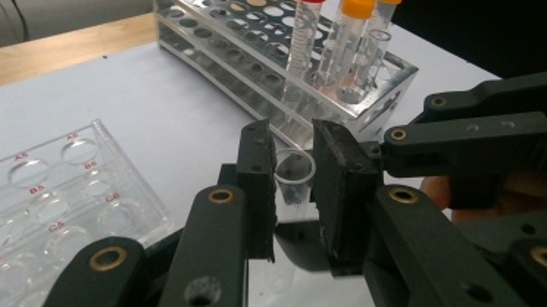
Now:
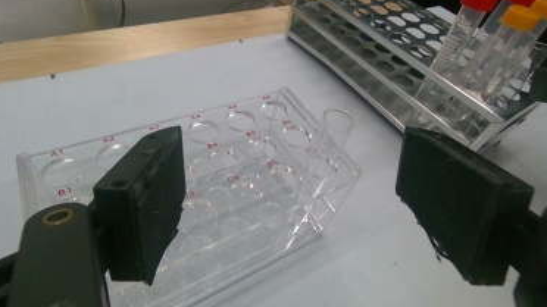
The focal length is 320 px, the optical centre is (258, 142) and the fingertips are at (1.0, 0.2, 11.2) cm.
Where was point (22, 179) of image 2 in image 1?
out of view
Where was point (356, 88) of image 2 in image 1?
[230, 95]
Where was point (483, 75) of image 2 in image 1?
[338, 69]
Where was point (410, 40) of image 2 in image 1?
[269, 37]
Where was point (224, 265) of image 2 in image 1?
out of view
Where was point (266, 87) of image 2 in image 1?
[125, 108]
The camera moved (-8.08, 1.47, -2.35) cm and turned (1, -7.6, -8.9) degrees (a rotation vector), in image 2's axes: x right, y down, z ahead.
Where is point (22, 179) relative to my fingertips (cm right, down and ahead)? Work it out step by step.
Same point in image 1: out of view, so can't triangulate
Depth ≈ 14.3 cm
Right of the camera = (x − centre x) × depth ÷ focal length = (22 − 258) × 14.3 ÷ 320 = -10.5 cm
Down from the camera = (y − centre y) × depth ÷ focal length = (179 − 142) × 14.3 ÷ 320 = 1.7 cm
Offset = (right, down, depth) − fingertips = (-10.5, 1.7, 14.3) − (1.0, 0.2, 11.2) = (-11.5, 1.5, 3.1) cm
Is that point where the fingertips would close? no
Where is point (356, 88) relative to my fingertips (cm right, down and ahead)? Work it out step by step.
Same point in image 1: (230, 95)
Lens distortion: small
Without the rotation = (230, 95) rotated by (-1, 7.6, 8.9) degrees = (280, 100)
Disparity in x = 280 − 356 = -76 px
Pixels from centre = 280 − 258 = 22 px
Depth = (focal length × move right − pixels from centre × move ahead) ÷ disparity = (320 × (-8.08) − 22 × (-2.35)) ÷ (-76) = (-2585.6 − (-51.7)) ÷ (-76) = -2533.9 ÷ (-76) = 33.3 cm
Right of the camera = (x − centre x) × depth ÷ focal length = (356 − 258) × 33.3 ÷ 320 = 10.2 cm
Down from the camera = (y − centre y) × depth ÷ focal length = (88 − 142) × 33.3 ÷ 320 = -5.6 cm
Offset = (right, down, depth) − fingertips = (10.2, -5.6, 33.3) − (1.0, 0.2, 11.2) = (9.2, -5.8, 22.1) cm
Is that point where the fingertips would close? no
